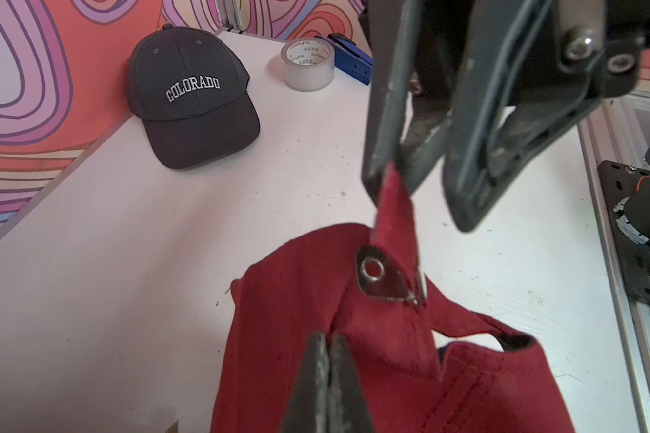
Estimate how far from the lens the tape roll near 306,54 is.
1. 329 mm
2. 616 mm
2.
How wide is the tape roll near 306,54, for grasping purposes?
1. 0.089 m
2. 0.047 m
1.
